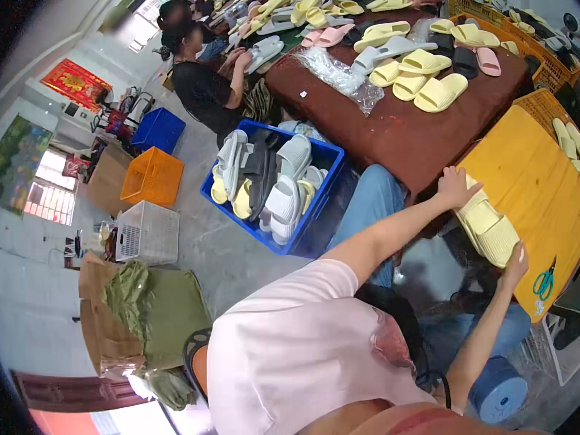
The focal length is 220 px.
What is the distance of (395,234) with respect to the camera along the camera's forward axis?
1.287 ft

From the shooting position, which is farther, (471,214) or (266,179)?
(266,179)

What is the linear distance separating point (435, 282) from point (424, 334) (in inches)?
20.64

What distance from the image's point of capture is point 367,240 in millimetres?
377

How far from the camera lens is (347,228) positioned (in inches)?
24.98

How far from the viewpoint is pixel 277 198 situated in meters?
0.791

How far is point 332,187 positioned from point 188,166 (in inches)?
71.91

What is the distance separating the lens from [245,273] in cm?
138.2

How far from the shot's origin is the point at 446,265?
2.779 feet

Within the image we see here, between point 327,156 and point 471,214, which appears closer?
point 471,214

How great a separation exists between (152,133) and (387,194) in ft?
8.745

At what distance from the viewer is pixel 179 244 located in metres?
1.817

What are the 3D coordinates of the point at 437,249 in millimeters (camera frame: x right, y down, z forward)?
(687, 151, 881)

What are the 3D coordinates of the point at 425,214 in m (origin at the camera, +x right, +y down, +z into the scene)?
(0.293, -0.007, 0.424)

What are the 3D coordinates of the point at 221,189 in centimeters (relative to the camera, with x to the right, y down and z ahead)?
(-34.1, -13.9, 106.2)

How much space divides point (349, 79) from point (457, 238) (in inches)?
33.99

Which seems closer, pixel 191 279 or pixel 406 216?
pixel 406 216

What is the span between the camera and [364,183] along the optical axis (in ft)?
2.004

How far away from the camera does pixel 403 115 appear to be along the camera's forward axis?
596mm

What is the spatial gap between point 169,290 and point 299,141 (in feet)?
3.874

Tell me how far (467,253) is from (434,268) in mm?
184

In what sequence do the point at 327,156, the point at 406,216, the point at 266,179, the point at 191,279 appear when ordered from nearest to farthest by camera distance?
1. the point at 406,216
2. the point at 266,179
3. the point at 327,156
4. the point at 191,279

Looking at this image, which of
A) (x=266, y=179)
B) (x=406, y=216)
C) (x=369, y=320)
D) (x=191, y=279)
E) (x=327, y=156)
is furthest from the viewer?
(x=191, y=279)
